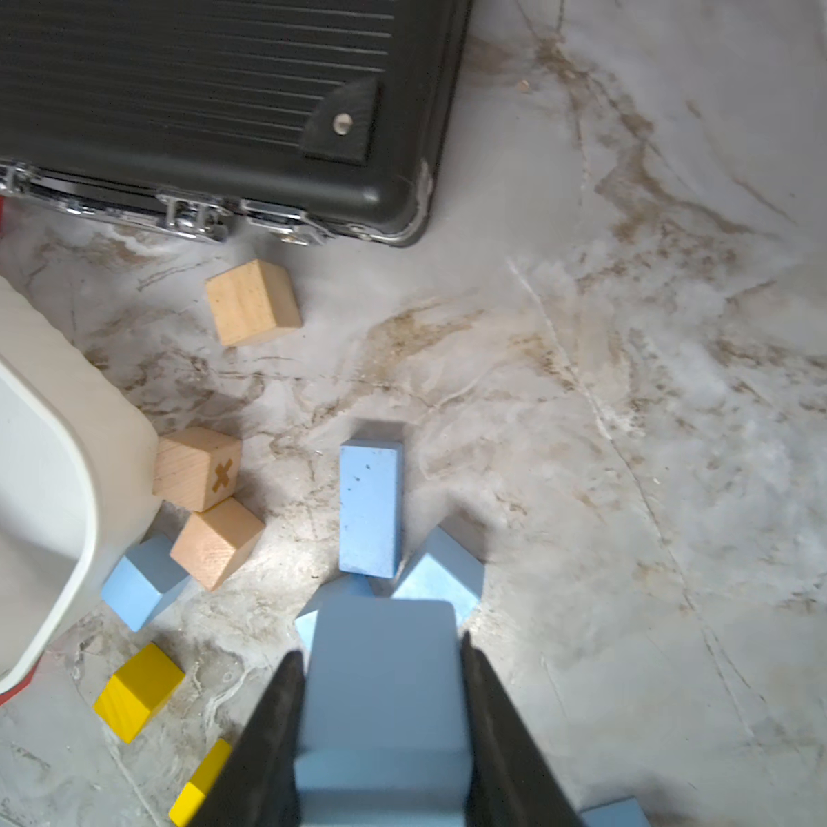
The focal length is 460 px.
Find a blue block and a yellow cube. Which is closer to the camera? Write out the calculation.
Blue block: pixel (382, 765), depth ~ 7.2 cm
Yellow cube: pixel (139, 690), depth ~ 26.1 cm
Comparison: 7.2 < 26.1
Answer: blue block
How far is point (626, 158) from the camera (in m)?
0.193
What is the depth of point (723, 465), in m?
0.199
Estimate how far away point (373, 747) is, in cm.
7.2
